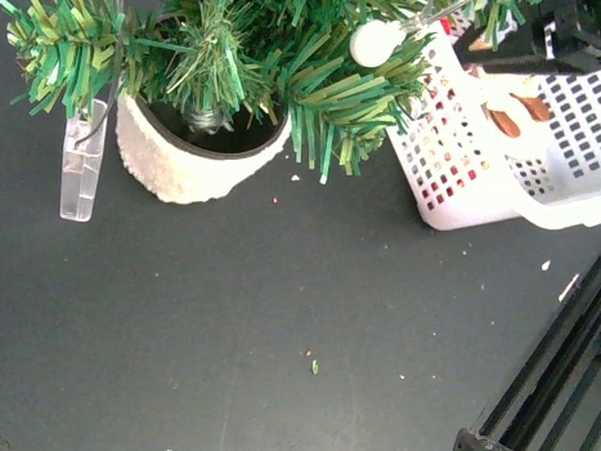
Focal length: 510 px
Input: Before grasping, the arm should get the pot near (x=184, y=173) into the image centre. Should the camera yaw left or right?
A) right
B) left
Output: B
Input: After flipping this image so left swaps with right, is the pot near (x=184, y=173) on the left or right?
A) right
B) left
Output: A
